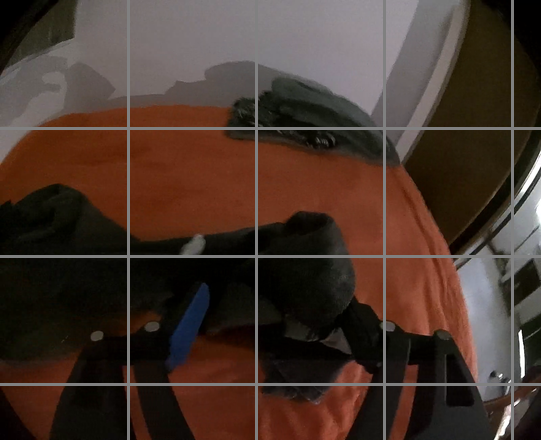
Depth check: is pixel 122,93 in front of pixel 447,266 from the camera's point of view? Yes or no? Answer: no
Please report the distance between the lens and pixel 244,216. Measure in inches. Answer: The photo places pixel 244,216 at a depth of 14.7in.
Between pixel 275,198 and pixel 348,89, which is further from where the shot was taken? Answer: Between pixel 275,198 and pixel 348,89, the one that lies farther from the camera is pixel 348,89.
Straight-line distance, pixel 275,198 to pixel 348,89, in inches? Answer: Pixel 348,89 lies at a distance from pixel 275,198 of about 32.2in.
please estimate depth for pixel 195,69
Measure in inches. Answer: Looking through the camera, pixel 195,69 is about 26.6in away.
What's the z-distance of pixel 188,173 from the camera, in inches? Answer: Pixel 188,173 lies at roughly 16.2in from the camera.
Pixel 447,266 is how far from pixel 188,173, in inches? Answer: Measured in 3D, the distance from pixel 188,173 to pixel 447,266 is 25.8in.
